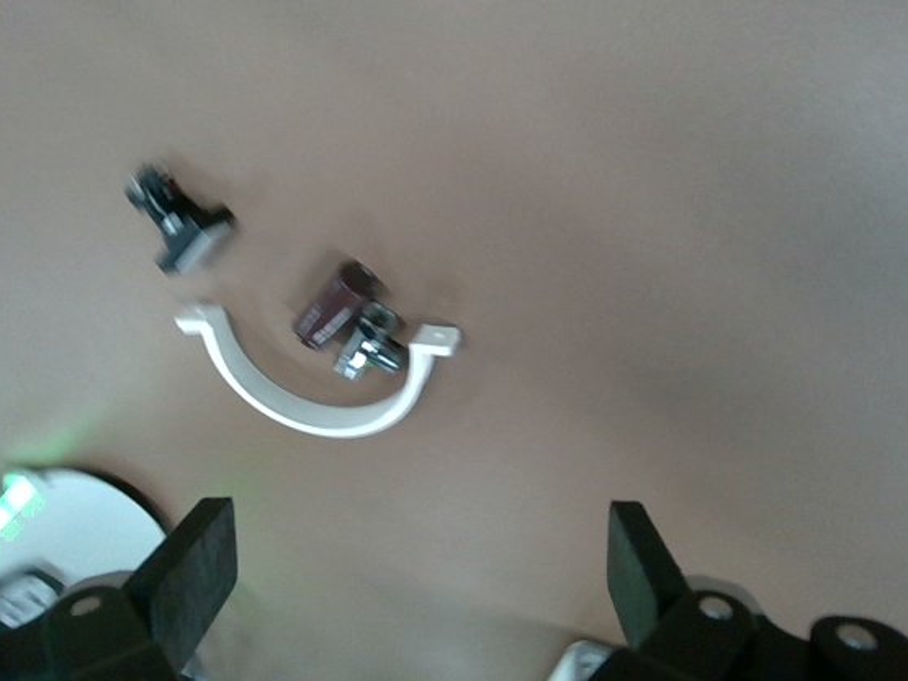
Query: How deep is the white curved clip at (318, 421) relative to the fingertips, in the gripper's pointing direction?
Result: About 30.0 centimetres.
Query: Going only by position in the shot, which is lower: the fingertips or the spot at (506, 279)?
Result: The fingertips.
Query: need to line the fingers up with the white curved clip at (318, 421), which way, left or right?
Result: Left.
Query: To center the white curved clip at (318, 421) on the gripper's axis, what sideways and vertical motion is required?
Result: Left: 9.6 centimetres, down: 5.8 centimetres.
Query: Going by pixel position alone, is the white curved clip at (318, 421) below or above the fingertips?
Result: Above.
